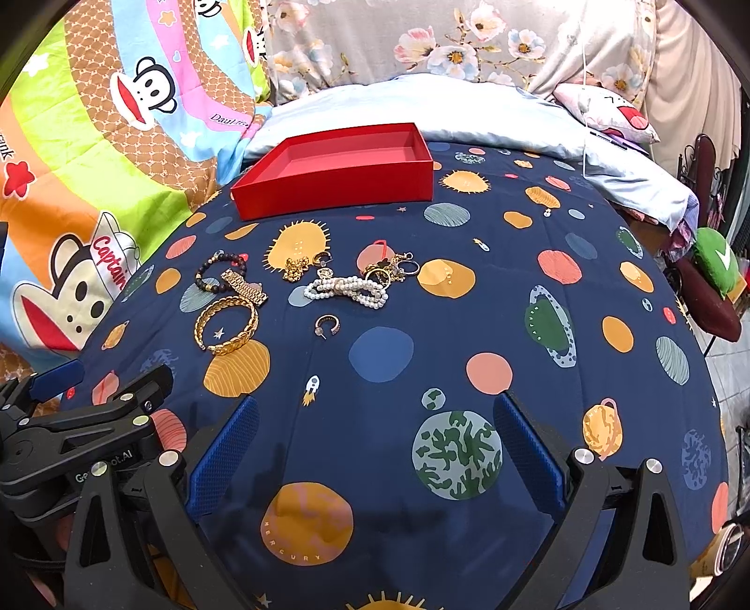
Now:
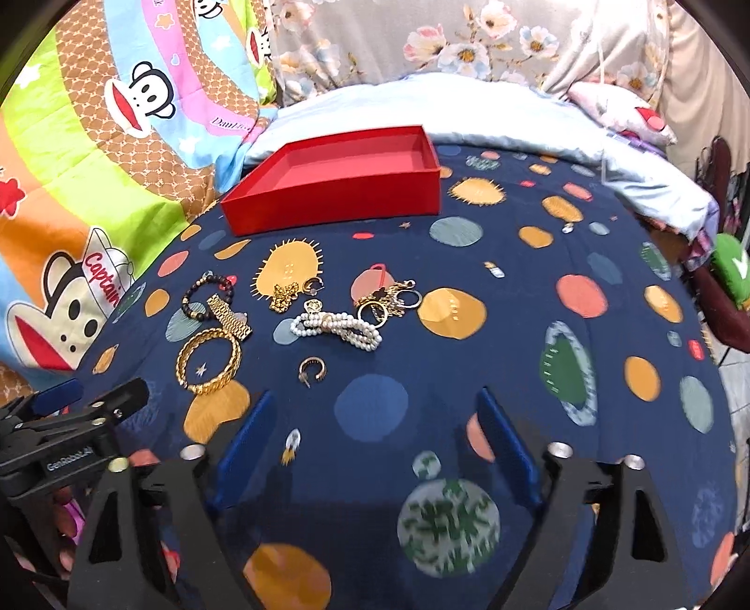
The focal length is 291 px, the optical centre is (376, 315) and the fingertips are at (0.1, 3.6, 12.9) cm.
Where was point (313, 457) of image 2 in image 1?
[331, 398]
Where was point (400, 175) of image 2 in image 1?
[396, 165]
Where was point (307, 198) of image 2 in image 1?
[311, 185]
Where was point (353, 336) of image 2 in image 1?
[362, 296]
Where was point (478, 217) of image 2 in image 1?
[466, 203]
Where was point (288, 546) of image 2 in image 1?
[309, 483]
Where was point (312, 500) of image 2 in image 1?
[332, 437]
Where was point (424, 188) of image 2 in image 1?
[418, 177]
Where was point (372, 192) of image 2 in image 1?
[372, 180]
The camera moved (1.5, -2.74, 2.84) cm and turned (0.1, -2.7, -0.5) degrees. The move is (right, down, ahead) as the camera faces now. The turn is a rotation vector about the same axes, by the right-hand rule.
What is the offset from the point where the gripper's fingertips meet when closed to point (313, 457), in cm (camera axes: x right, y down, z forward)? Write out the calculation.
Match in image 1: (331, 398)
Lens distortion: too large to triangulate
Estimated depth ≈ 14.4 cm
Right of the camera ≈ -3.5 cm
Down from the camera ≈ 7.8 cm
From the fingertips = (right, down, depth) - fingertips = (-3.5, 7.8, 14.4) - (0.1, 3.6, 12.9) = (-3.6, 4.2, 1.5) cm
Would the fingertips close on that exact spot? no
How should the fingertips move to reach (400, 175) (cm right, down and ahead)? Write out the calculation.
Match in image 1: (396, 165)
Lens distortion: too large to triangulate
Estimated depth ≈ 25.0 cm
Right of the camera ≈ 2.2 cm
Down from the camera ≈ -13.2 cm
From the fingertips = (right, down, depth) - fingertips = (2.2, -13.2, 25.0) - (0.1, 3.6, 12.9) = (2.1, -16.8, 12.1) cm
Would the fingertips close on that exact spot? no
